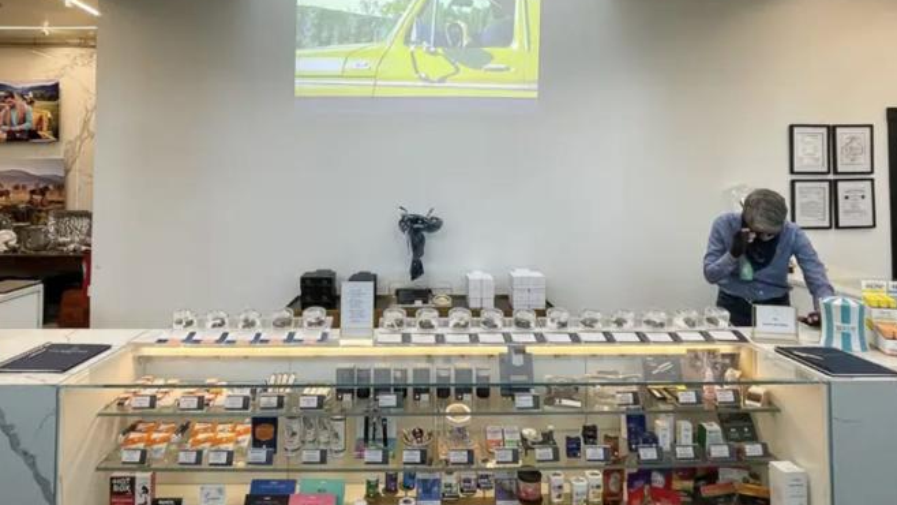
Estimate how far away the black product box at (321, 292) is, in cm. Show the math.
Opposite edges: (297, 298), (339, 298)
Real size: about 27.0 cm
Size in the image = 339 - 297 = 42 px
Focal length: about 590 px
Depth = focal length * real size / size in the image = 590 * 27.0 / 42 = 379.3 cm
